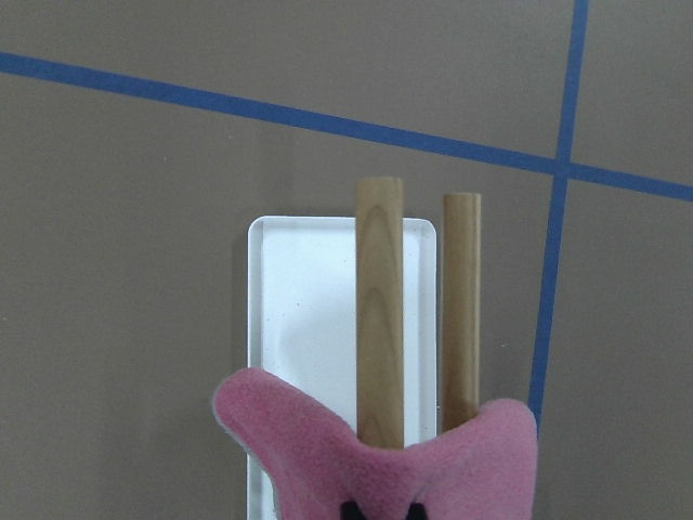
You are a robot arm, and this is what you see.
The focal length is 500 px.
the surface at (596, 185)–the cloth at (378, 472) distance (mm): 263
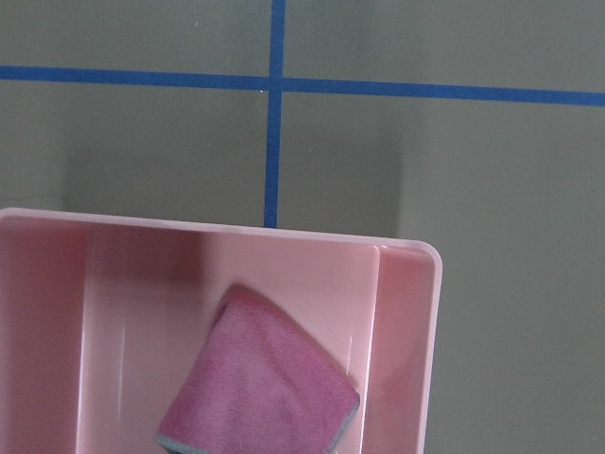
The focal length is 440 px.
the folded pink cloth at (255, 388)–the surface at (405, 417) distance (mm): 107
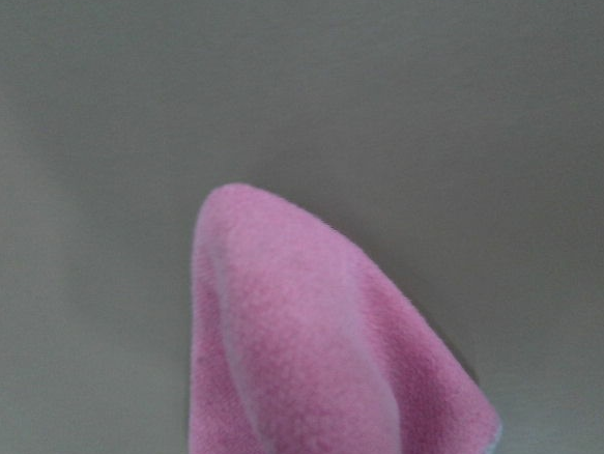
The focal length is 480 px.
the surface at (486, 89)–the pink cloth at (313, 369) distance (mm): 102
